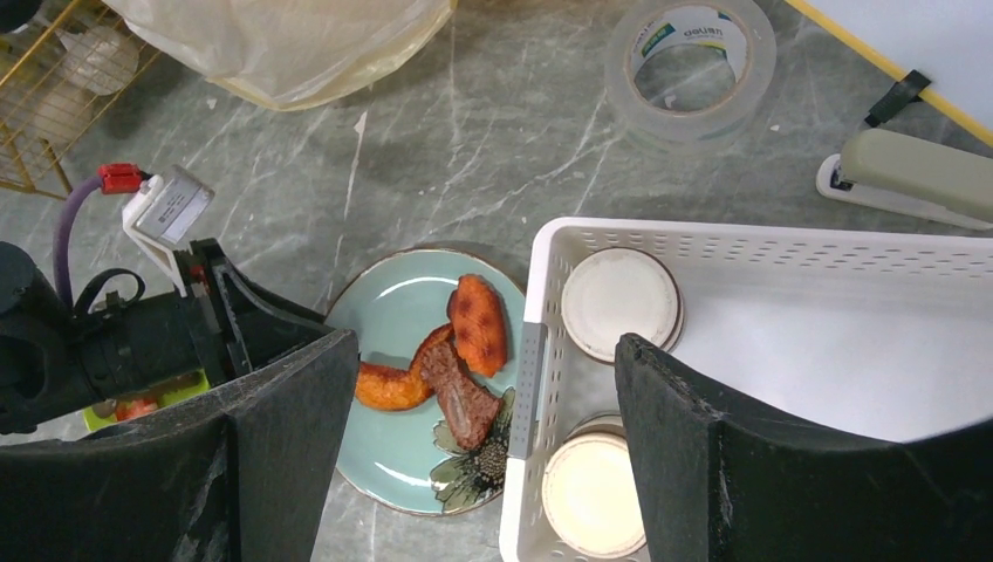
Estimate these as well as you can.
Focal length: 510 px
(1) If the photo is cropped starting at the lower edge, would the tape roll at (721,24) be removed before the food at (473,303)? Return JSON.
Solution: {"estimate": "no"}
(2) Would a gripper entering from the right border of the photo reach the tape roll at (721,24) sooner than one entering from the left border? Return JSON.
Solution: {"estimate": "yes"}
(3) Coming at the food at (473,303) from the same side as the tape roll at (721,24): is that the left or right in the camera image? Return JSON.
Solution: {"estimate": "right"}
